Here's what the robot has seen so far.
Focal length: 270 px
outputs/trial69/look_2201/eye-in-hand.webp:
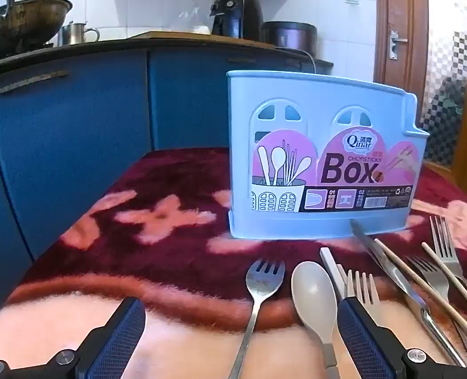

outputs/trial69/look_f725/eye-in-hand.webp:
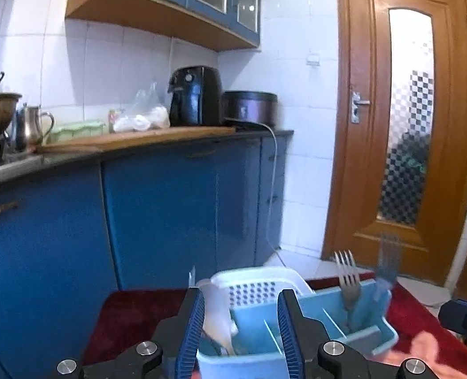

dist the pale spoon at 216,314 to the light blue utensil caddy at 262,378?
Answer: 6.4 cm
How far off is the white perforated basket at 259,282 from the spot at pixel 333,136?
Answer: 131.9 cm
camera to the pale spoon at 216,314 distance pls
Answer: 20.3 cm
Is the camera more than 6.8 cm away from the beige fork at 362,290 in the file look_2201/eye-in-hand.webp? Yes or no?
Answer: Yes
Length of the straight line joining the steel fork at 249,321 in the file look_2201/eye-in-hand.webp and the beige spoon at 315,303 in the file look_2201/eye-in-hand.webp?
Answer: 4.1 cm
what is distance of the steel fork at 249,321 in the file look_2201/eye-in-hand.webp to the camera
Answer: 14.3 cm
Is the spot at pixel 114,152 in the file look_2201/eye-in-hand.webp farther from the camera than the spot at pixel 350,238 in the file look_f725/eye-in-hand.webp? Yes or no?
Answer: No
